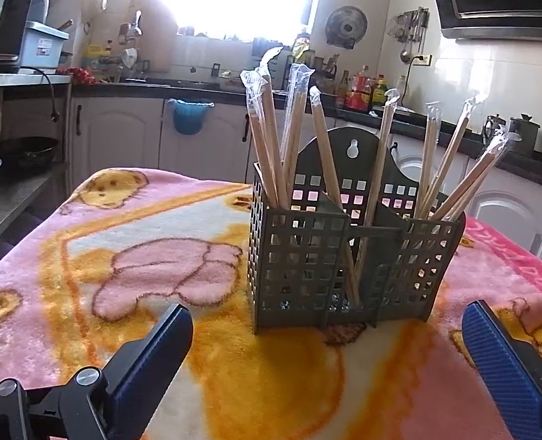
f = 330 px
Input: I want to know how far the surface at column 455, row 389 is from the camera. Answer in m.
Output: 0.202 m
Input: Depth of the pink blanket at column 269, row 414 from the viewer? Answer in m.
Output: 0.183 m
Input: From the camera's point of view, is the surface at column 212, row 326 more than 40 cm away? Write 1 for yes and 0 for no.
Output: 0
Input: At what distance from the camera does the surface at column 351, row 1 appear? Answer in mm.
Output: 1851 mm
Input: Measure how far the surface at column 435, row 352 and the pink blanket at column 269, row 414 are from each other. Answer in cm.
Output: 15.7 cm
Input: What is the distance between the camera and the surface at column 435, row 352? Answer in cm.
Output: 24.5 cm
